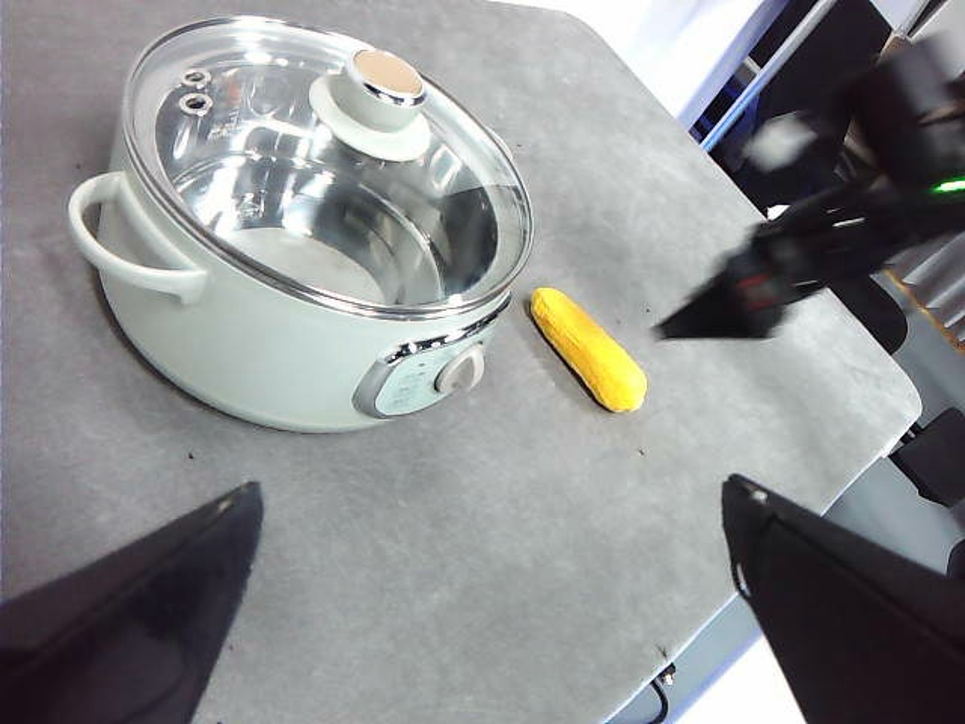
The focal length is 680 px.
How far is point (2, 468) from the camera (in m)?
0.35
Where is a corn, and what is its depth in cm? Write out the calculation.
Pixel: (588, 347)
Edge pixels: (531, 296), (642, 407)
Apparent size = sqrt((642 - 531)**2 + (407 - 296)**2) = 157 px
Real size ~ 13.8 cm
Depth = focal length * real size / apparent size = 680 * 13.8 / 157 = 59.8 cm
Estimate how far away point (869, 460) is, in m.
0.72
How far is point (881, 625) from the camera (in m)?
0.09
